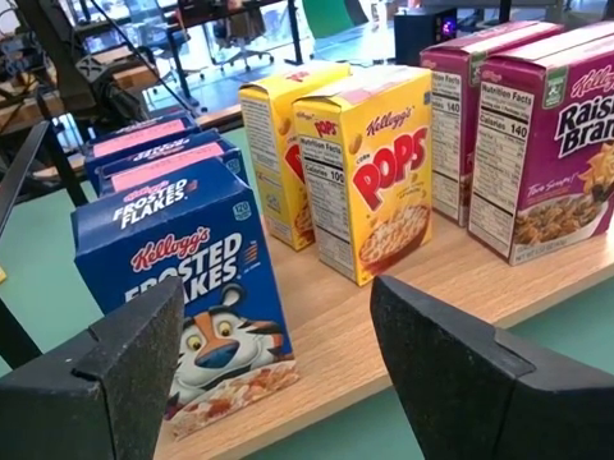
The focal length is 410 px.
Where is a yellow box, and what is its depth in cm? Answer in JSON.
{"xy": [362, 116], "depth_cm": 21.3}
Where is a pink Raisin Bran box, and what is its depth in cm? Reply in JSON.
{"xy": [564, 84], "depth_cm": 19.9}
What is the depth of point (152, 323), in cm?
8.0
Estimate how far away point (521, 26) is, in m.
0.260
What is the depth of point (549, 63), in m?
0.198
